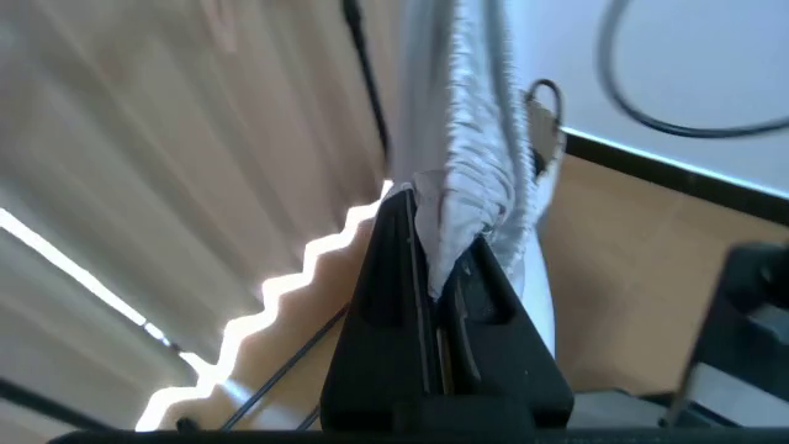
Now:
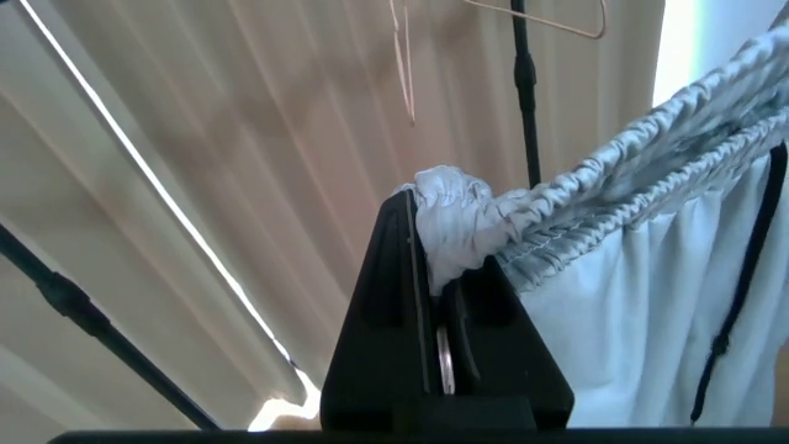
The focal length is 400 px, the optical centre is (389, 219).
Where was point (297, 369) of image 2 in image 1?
[182, 351]
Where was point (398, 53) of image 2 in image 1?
[223, 0]
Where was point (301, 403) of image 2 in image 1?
[193, 384]
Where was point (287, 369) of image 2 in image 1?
[170, 353]
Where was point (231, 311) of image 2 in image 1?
[85, 306]
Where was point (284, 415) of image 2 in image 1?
[178, 401]
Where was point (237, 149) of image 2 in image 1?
[46, 121]
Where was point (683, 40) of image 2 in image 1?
out of view
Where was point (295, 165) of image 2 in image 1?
[127, 133]
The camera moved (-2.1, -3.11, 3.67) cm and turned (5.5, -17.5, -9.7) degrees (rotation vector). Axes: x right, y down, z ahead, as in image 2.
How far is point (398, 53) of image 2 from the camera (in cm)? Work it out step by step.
In image 1: (223, 0)
Lens distortion: small
Corrected for the turn = (223, 0) rotated by (-5.5, 17.5, 9.7) degrees = (389, 46)
Shift in x = 389 − 398 = -9 px, too small to triangulate
Estimated depth ≈ 82.6 cm
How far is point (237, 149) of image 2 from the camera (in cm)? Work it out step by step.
In image 1: (46, 121)
Lens distortion: small
Corrected for the turn = (46, 121) rotated by (-5.5, 17.5, 9.7) degrees = (236, 137)
Shift in y = 137 − 149 = -12 px
Pixels from centre = 137 − 219 = -82 px
Depth = (focal length × move down − pixels from centre × move ahead) / shift = (400 × (-3.11) − (-82) × 3.67) / (-12) = (-1244 − (-300.94)) / (-12) = -943.06 / (-12) = 78.6 cm
